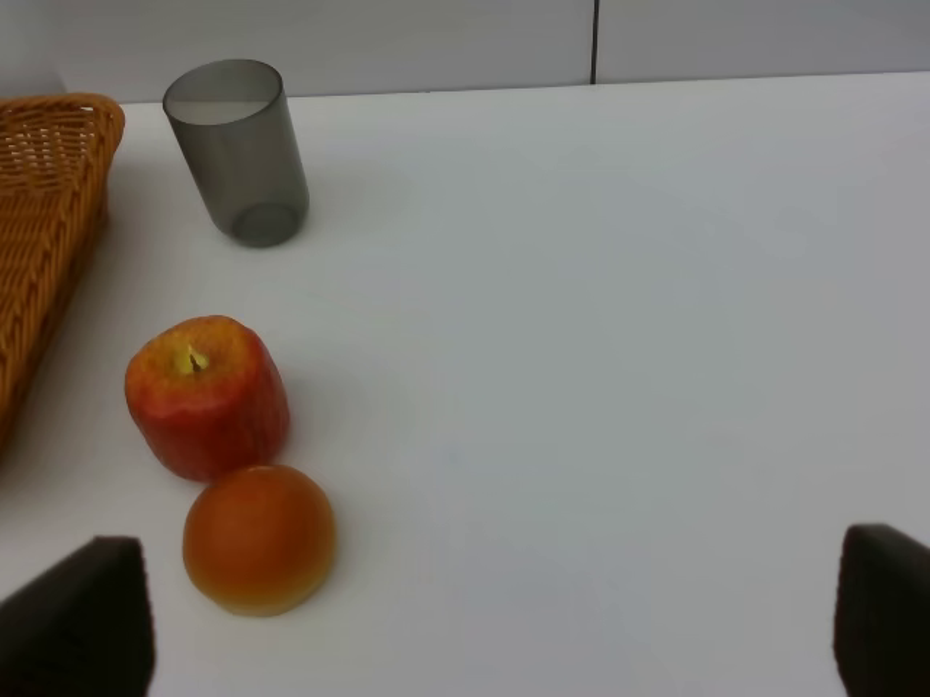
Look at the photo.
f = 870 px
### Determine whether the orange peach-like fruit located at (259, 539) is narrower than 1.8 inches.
no

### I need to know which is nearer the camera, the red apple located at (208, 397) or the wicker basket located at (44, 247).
red apple

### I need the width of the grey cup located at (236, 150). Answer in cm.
6

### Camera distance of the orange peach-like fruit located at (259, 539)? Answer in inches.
14

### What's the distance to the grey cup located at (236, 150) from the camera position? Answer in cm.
49

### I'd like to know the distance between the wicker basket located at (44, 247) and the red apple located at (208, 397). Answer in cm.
15

